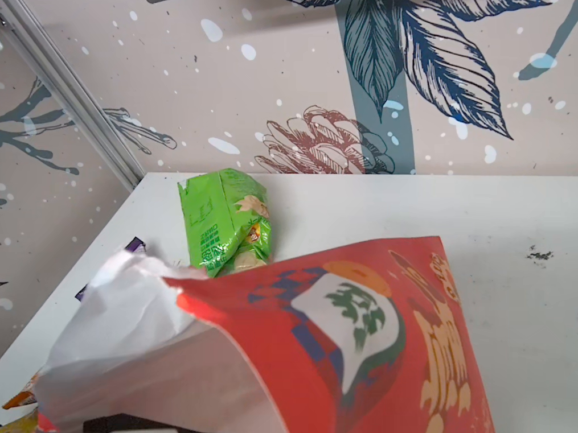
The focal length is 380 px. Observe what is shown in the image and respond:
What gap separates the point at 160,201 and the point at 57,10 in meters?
0.329

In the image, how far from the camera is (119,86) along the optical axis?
2.563 ft

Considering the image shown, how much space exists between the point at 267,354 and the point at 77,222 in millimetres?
866

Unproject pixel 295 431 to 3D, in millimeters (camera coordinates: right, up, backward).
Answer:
(1, -43, -77)

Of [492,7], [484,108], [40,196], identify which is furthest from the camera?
[40,196]

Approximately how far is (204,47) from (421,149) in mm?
374

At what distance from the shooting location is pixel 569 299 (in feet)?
1.306

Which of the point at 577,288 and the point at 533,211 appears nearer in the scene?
the point at 577,288

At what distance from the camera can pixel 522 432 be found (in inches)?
12.96

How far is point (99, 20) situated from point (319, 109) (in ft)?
1.263

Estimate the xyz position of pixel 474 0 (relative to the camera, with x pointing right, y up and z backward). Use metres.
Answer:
(0.218, 0.234, -0.456)

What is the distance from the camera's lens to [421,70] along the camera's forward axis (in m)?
0.533

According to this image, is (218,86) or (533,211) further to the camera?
(218,86)

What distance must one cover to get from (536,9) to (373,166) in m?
0.299

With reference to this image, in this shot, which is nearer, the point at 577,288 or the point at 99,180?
the point at 577,288

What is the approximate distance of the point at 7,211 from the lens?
73.3cm

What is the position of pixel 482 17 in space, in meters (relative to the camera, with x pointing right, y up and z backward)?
(0.233, 0.220, -0.464)

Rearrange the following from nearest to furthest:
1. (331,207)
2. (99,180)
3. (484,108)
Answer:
(484,108), (331,207), (99,180)

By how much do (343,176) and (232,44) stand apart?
259 mm

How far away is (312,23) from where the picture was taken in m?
0.556

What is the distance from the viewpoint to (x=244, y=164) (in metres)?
0.789

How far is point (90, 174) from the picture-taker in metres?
0.867

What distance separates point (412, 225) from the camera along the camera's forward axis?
54.8 cm
